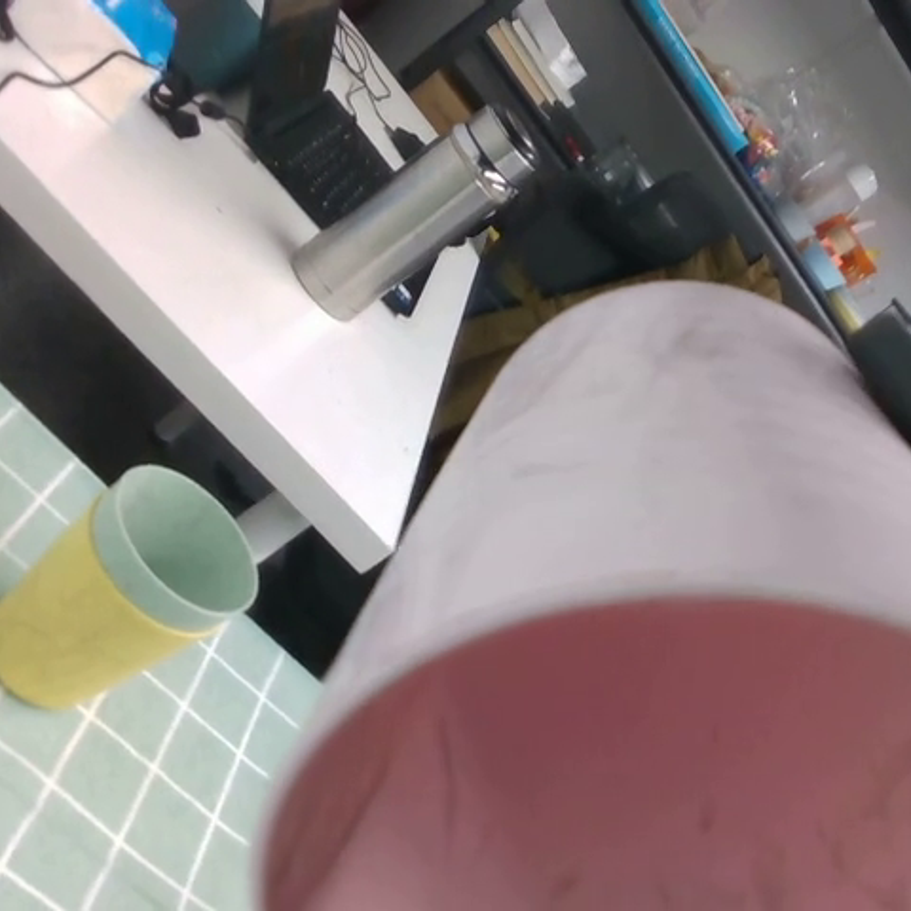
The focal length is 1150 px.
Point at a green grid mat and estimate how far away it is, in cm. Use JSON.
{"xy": [95, 817], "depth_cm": 50.3}
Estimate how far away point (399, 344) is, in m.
1.183
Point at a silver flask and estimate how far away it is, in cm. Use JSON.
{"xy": [410, 209], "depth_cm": 103.2}
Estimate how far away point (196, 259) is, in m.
0.901
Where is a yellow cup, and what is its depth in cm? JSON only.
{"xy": [95, 608], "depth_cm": 47.2}
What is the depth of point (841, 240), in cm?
262.6
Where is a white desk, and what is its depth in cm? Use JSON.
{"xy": [152, 247], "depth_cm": 85.1}
